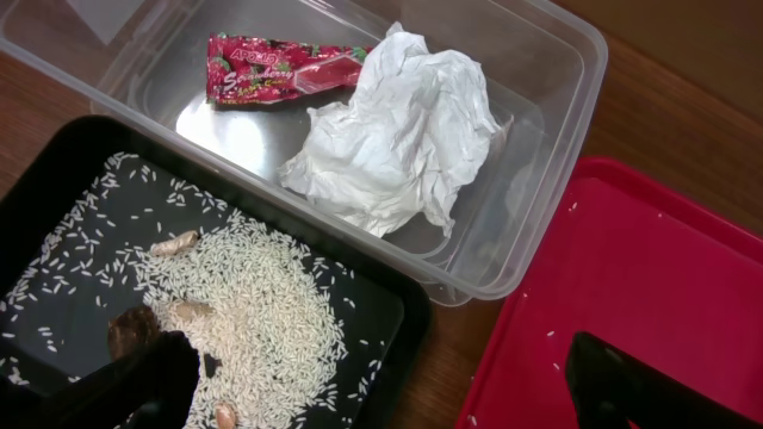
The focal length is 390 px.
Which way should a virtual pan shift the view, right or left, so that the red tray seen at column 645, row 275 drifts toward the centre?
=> right
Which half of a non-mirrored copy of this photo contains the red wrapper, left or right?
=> left
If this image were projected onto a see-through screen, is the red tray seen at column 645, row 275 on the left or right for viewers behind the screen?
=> left
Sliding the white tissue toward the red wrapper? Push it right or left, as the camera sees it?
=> left
